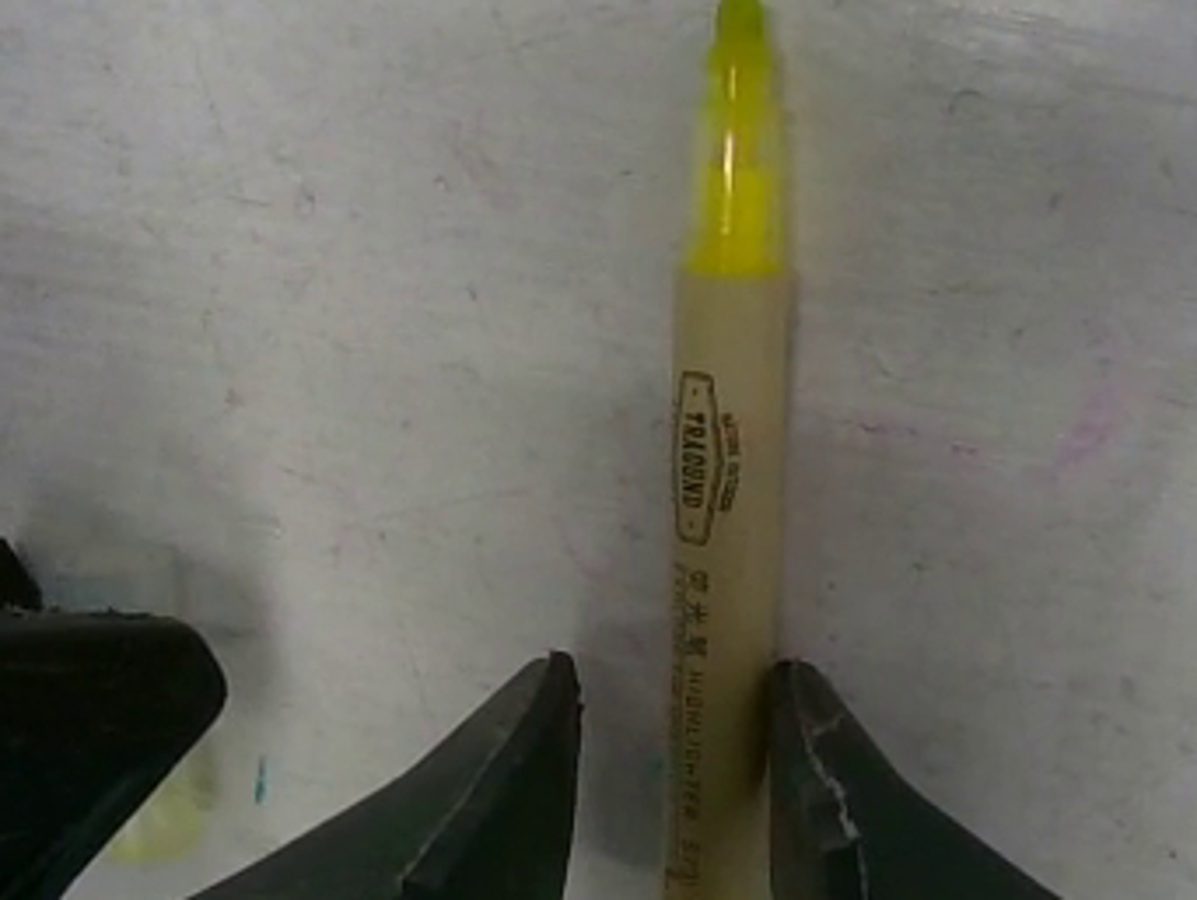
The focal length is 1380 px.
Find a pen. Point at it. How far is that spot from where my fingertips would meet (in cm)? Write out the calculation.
Where the fingertips would meet: pixel (671, 698), depth ≈ 14.9 cm
Pen: pixel (733, 295), depth ≈ 13.1 cm
Ahead = object depth - fingertip depth = 13.1 - 14.9 = -1.8 cm
Right of the fingertips ≈ 0.7 cm
Down from the fingertips ≈ -4.0 cm
Distance = sqrt(ahead^2 + right^2 + down^2) = sqrt((-1.8)^2 + 0.7^2 + (-4.0)^2) = 4.4 cm
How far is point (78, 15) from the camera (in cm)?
15.2
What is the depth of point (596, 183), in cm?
14.0
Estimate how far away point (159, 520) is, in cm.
16.8
